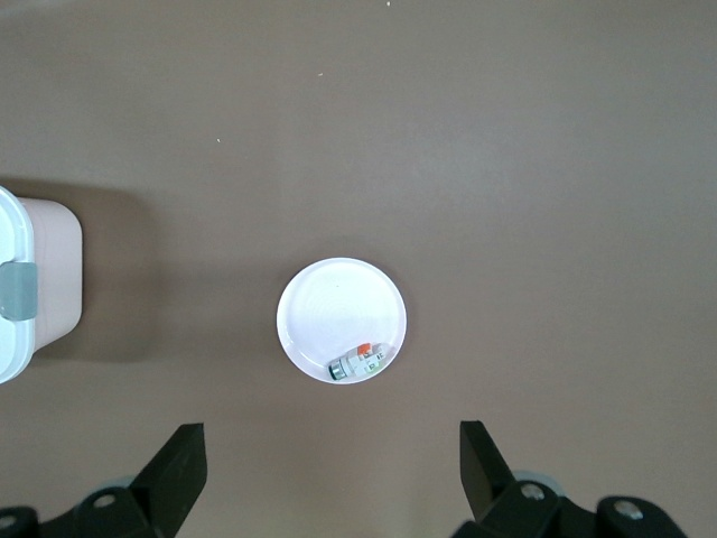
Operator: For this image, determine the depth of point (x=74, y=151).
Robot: Approximately 60.6 centimeters
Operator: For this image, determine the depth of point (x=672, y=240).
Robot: Approximately 61.4 centimeters
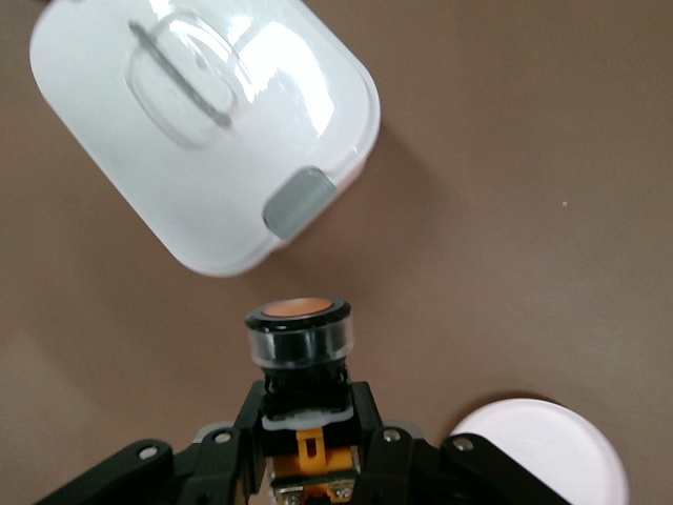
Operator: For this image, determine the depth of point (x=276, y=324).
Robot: Approximately 12.5 centimeters
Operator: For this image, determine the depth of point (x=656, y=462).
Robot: Approximately 42.9 centimeters
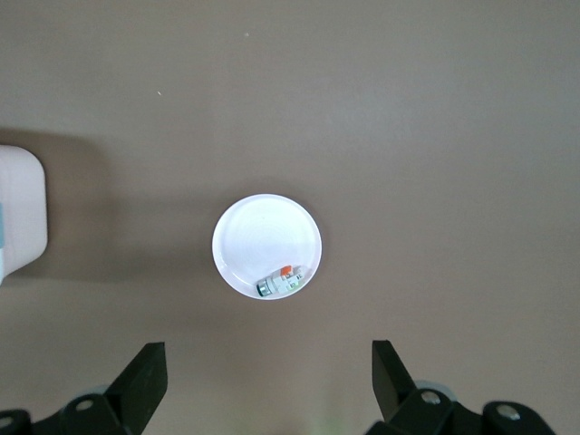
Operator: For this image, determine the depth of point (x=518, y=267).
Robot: Approximately 61.5 centimeters
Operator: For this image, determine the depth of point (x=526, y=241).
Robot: Approximately 60.6 centimeters
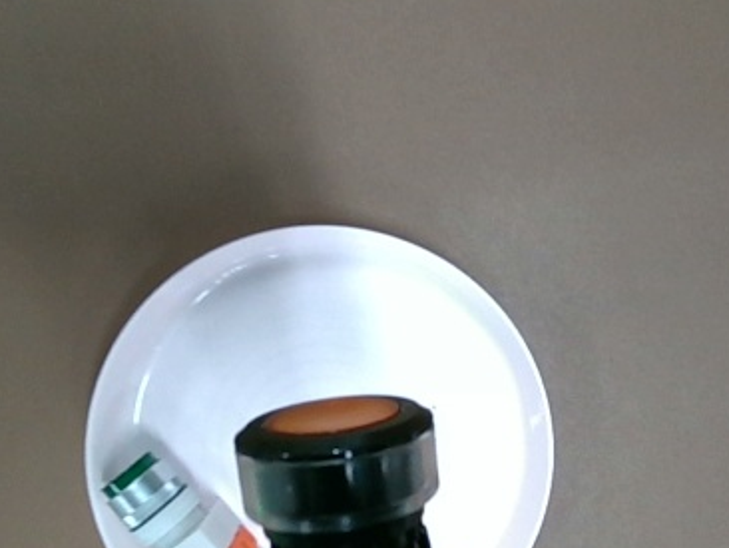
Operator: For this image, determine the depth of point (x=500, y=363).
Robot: Approximately 31.2 centimeters
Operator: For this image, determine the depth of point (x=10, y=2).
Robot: Approximately 31.3 centimeters
